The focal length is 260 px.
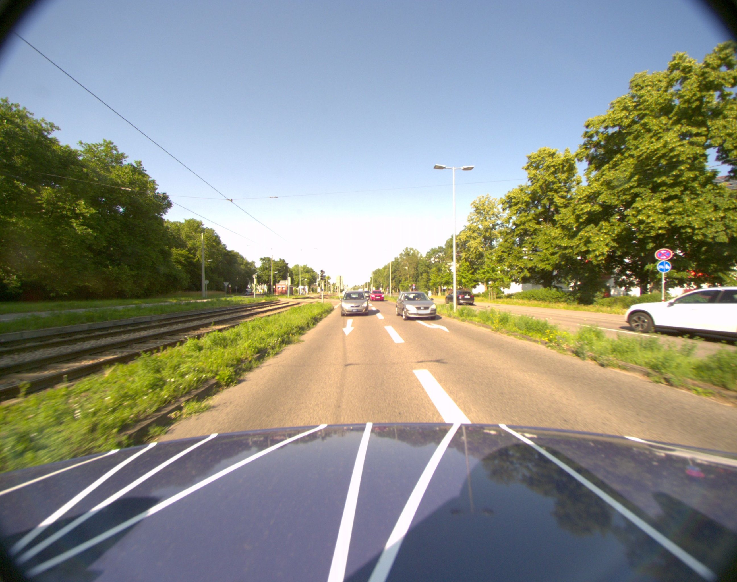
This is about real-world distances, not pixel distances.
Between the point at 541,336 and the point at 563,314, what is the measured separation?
12.3 m

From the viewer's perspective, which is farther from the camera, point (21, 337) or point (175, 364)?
point (21, 337)

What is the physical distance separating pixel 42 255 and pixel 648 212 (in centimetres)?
4803

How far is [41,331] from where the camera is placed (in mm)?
8688

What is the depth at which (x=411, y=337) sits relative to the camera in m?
8.83

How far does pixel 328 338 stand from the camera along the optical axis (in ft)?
30.3

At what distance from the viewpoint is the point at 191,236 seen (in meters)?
74.1

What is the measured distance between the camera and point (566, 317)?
15829 mm

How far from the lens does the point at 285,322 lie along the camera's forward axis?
11.1 metres

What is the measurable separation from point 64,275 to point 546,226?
53.2 metres

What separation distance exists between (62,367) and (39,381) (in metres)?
0.82

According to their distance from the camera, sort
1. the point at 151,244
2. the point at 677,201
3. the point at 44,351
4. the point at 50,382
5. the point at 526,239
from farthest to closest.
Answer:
1. the point at 151,244
2. the point at 526,239
3. the point at 677,201
4. the point at 44,351
5. the point at 50,382

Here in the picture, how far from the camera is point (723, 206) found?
15679 millimetres

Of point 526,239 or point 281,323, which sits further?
point 526,239

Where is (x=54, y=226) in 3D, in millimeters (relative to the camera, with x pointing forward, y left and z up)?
(26960, 32848, 7005)

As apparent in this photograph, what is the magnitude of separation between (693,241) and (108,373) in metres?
30.3

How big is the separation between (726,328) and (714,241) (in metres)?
18.0

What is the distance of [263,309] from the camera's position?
21938mm

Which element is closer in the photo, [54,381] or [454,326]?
[54,381]

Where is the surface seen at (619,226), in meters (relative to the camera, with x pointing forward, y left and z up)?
(18.36, -17.71, 4.80)

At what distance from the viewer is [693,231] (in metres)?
15.5

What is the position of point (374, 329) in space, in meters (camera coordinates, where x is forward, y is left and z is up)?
(11.10, -0.19, -1.52)

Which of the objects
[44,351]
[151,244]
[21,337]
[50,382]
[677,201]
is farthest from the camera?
[151,244]
